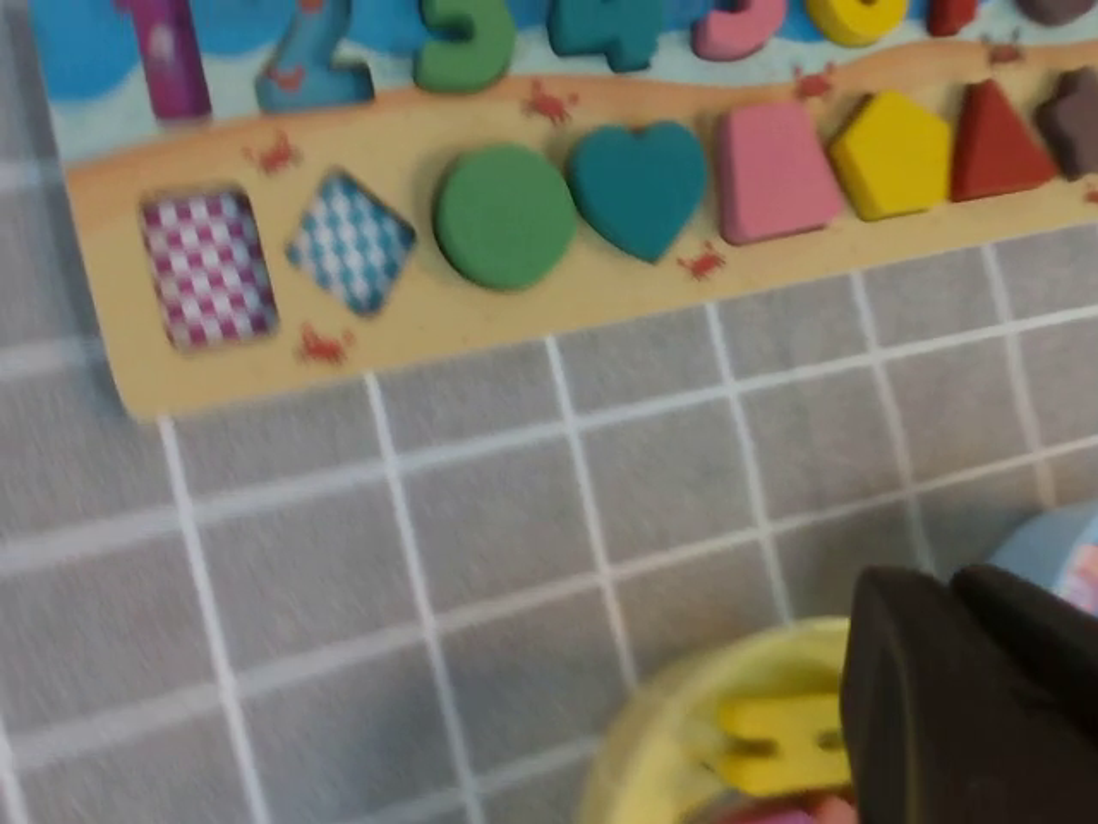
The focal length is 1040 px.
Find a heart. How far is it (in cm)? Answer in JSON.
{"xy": [639, 187], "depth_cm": 26.5}
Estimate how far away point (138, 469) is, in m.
0.245
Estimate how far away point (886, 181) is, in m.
0.292
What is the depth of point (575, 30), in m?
0.265
